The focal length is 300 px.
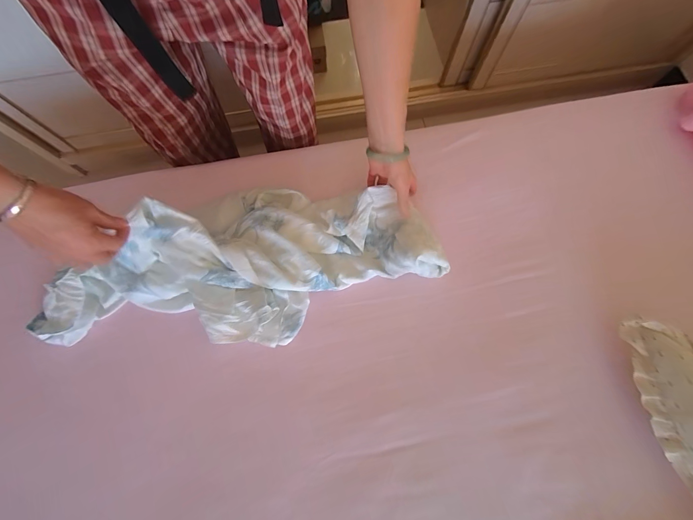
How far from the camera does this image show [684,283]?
2.092 feet

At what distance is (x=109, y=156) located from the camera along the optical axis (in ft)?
3.534

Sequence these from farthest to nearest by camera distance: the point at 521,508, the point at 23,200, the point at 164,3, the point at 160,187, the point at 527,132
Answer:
1. the point at 160,187
2. the point at 527,132
3. the point at 521,508
4. the point at 164,3
5. the point at 23,200

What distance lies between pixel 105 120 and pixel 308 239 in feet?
3.388

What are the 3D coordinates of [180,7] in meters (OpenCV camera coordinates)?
(-0.240, -0.365, 0.436)

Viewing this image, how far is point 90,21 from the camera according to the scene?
0.398m

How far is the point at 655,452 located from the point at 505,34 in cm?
107.5

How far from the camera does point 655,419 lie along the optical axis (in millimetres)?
461

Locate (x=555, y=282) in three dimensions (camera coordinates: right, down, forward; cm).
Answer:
(40.8, 4.3, 58.7)

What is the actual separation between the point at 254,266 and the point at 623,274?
31.70 inches

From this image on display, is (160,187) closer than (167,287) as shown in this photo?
No

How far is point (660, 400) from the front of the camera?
0.461 meters

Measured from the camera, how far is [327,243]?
1.798ft

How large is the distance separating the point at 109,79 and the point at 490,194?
73.3 cm

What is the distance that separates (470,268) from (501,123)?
0.329 m

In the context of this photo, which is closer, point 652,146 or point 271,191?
point 271,191

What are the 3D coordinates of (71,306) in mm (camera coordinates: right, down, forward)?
(-460, 78, 505)

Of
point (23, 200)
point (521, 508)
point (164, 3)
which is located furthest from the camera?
point (521, 508)

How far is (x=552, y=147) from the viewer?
2.067 feet

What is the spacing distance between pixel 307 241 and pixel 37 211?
345 millimetres

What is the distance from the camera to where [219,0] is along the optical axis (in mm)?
438

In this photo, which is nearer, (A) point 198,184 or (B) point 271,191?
(B) point 271,191

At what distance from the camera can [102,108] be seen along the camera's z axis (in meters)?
1.043
